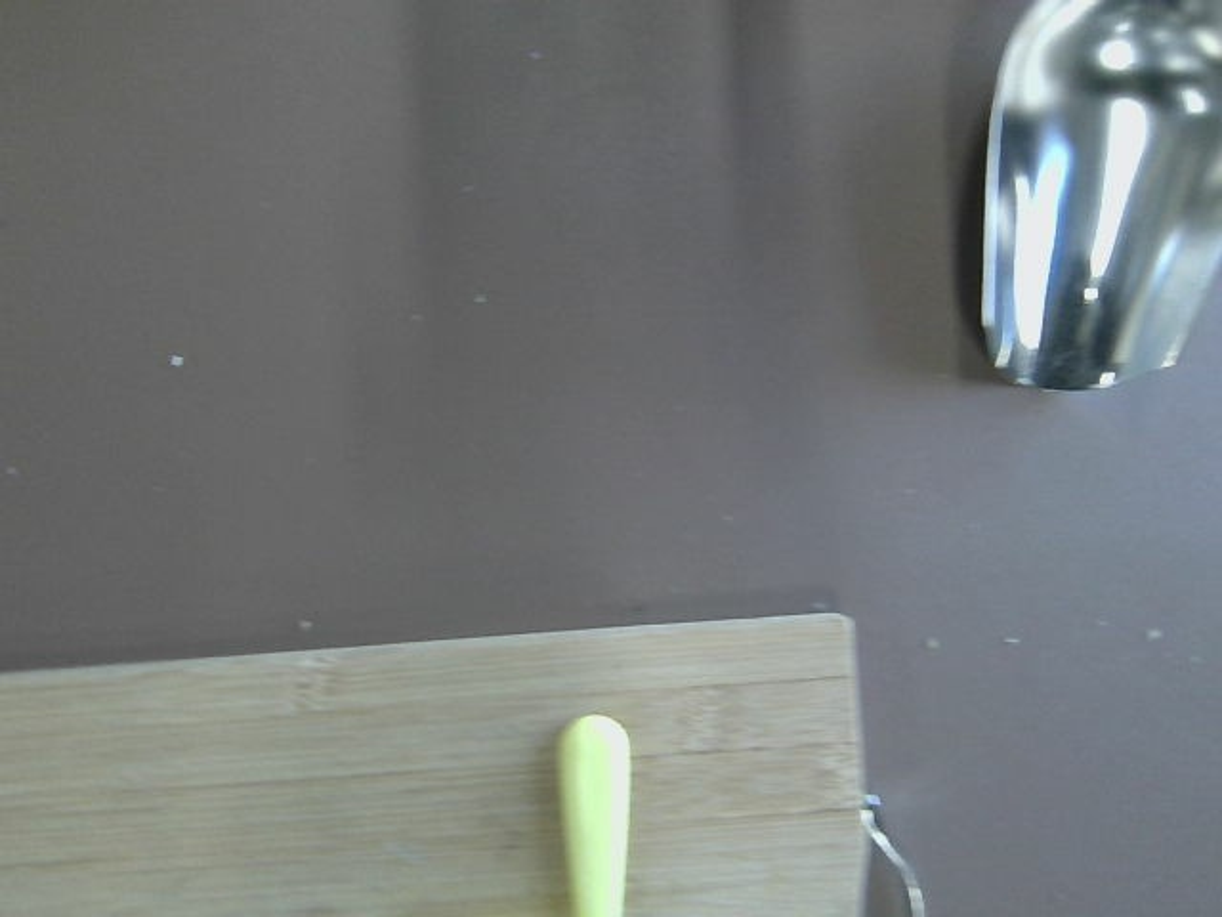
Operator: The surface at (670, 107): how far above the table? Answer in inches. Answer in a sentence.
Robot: Its height is 0 inches.
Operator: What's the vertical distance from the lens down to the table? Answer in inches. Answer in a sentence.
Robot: It's 13 inches up.
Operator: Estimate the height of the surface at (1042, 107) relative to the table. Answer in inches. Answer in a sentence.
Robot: It's 1 inch up.
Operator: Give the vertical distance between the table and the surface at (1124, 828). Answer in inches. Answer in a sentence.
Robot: Its height is 0 inches.
